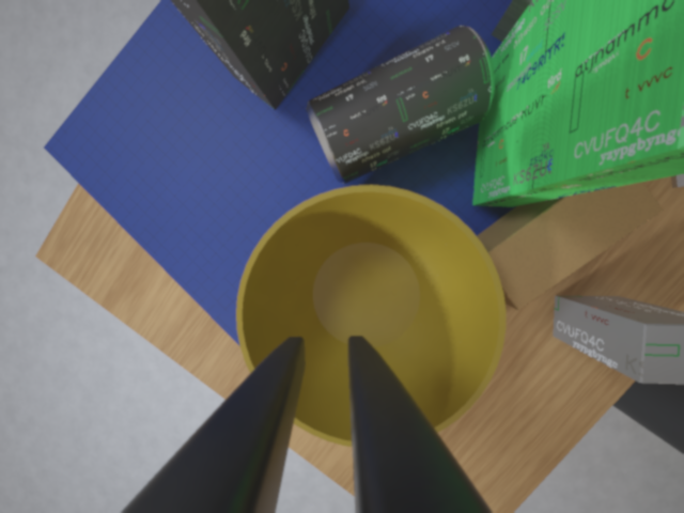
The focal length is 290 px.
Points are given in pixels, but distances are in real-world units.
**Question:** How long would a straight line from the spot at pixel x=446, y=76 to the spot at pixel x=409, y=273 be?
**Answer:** 14.8 centimetres

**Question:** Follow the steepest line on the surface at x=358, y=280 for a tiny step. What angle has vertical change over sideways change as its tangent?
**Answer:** 0 degrees

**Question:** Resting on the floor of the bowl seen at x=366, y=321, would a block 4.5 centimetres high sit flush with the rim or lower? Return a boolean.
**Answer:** true

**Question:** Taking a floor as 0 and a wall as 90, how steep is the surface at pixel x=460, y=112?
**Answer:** 53 degrees

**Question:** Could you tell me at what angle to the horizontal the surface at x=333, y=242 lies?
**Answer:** 48 degrees

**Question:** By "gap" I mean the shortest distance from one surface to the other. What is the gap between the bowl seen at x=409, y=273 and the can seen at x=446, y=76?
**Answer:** 1.8 centimetres

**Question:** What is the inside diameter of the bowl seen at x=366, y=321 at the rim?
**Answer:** 16.3 centimetres

